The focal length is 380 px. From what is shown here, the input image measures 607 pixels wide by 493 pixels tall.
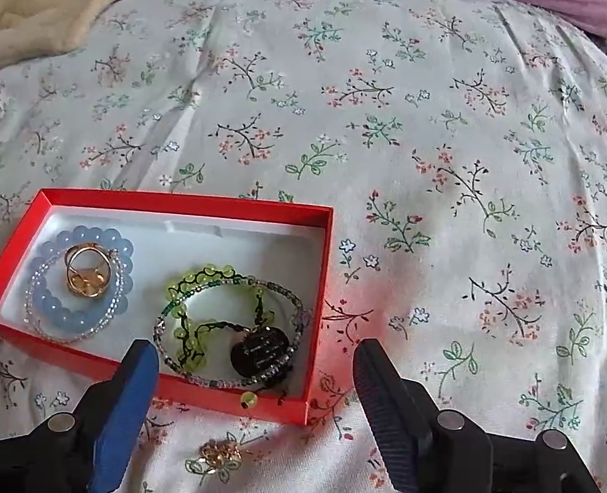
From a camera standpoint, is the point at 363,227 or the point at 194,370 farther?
the point at 363,227

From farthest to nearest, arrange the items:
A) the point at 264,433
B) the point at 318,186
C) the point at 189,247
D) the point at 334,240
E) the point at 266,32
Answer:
1. the point at 266,32
2. the point at 318,186
3. the point at 334,240
4. the point at 189,247
5. the point at 264,433

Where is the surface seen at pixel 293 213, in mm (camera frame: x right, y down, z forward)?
(-5, -16, 183)

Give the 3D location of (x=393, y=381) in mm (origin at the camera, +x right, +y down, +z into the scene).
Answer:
(25, 36, 95)

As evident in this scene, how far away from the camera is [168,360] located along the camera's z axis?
0.497 ft

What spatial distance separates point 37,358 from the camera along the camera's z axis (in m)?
0.186

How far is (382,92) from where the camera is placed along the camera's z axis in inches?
11.94

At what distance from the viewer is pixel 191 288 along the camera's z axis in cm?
17.2

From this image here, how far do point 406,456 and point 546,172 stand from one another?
265 mm

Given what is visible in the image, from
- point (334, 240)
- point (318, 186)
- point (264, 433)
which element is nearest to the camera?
point (264, 433)

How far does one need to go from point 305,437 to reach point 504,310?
0.133 meters

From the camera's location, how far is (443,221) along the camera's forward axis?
0.763ft

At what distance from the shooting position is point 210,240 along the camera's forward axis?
0.635ft

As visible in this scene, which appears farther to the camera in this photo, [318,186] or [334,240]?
[318,186]

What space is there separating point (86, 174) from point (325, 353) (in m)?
0.231

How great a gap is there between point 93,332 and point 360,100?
26.4 centimetres

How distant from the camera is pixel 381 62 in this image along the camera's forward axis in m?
0.315

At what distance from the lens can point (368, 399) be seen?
104 millimetres

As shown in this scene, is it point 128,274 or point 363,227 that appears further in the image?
point 363,227

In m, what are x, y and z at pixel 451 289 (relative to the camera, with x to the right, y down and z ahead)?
(0.086, 0.024, 0.207)

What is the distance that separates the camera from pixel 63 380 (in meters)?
0.182

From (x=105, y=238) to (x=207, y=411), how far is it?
10.9 centimetres

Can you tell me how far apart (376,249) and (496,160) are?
12.7cm
